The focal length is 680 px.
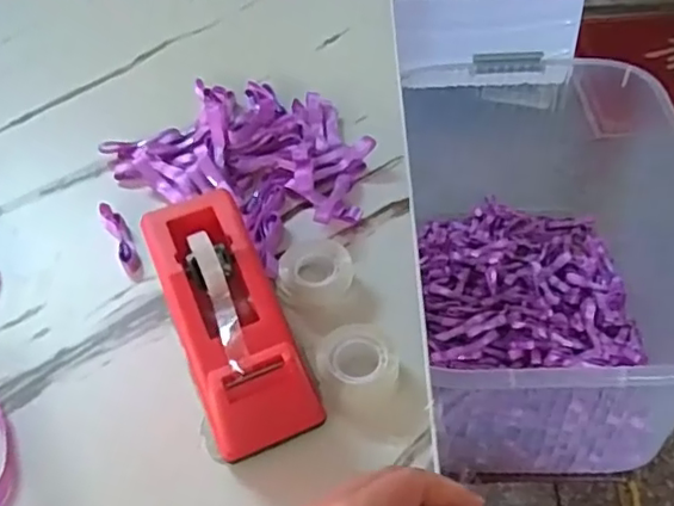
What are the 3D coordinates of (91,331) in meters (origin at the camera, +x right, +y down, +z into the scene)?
(-0.162, 0.052, 0.454)

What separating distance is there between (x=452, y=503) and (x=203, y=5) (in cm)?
59.7

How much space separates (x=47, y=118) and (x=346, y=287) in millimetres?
365

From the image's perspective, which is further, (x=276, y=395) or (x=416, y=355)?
(x=416, y=355)

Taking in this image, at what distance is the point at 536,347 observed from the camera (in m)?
0.80

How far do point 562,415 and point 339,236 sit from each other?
0.44 meters

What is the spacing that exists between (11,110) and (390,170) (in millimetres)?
371

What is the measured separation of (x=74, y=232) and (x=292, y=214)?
163 millimetres

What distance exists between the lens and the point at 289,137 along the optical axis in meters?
0.55

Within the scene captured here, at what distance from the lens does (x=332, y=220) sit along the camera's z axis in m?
0.50

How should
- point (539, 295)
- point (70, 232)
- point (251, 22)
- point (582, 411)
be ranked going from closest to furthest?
point (70, 232)
point (251, 22)
point (582, 411)
point (539, 295)

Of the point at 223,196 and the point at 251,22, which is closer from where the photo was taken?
the point at 223,196

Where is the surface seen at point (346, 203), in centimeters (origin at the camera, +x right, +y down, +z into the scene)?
(0.7, -3.7, 50.7)

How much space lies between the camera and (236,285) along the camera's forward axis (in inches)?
15.37

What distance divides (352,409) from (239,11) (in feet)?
1.60

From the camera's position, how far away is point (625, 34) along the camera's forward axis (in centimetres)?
199.5

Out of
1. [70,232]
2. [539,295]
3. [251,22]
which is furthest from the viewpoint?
[539,295]

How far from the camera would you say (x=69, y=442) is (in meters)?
0.40

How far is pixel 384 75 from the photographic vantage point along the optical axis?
2.064 feet

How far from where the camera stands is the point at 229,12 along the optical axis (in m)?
0.72

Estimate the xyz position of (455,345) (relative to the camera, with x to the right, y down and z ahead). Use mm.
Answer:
(145, 113, 832)

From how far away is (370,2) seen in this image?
2.329ft
